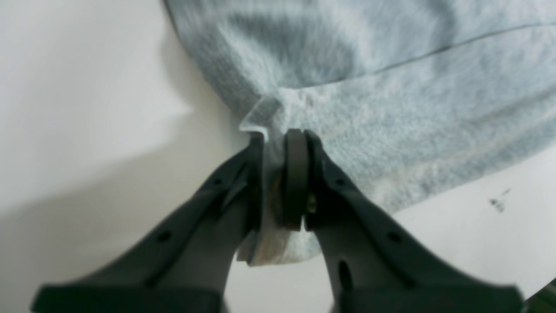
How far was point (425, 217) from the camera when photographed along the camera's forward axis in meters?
0.155

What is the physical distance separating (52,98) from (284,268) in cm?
16.9

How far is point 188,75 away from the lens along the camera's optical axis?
0.134 m

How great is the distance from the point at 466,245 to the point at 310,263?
4.31 inches

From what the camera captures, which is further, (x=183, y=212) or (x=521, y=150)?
(x=521, y=150)

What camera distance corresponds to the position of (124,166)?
13.8 centimetres

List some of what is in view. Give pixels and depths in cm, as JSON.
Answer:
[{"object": "fabric", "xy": [347, 121], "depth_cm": 13.8}]

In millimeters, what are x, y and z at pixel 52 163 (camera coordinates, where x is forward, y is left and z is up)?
(135, 134, -2)

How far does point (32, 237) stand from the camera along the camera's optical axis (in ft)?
0.457

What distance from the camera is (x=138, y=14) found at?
0.429 feet

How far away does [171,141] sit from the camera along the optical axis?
13.8 cm

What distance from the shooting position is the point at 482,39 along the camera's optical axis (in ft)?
0.473

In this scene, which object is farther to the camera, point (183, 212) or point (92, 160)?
point (92, 160)

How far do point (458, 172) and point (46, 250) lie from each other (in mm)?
259

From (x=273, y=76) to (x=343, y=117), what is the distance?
47mm

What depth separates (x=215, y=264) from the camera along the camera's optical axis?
77mm

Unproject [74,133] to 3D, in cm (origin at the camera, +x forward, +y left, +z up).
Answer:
(13.4, 12.0, 1.5)
